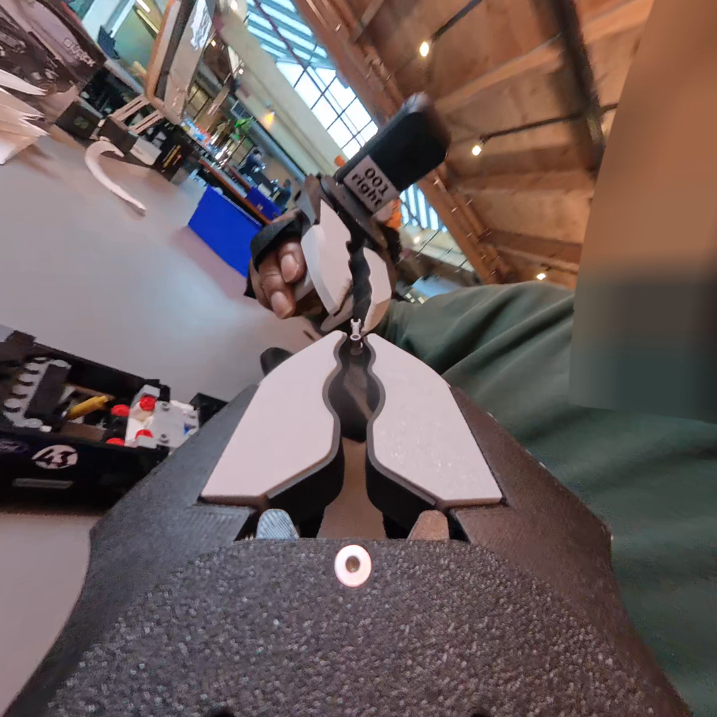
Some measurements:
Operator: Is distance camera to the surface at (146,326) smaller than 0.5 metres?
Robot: Yes
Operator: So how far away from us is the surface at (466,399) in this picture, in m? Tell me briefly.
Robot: 0.090 metres or so.
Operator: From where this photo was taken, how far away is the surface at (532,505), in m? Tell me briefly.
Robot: Around 0.062 metres.
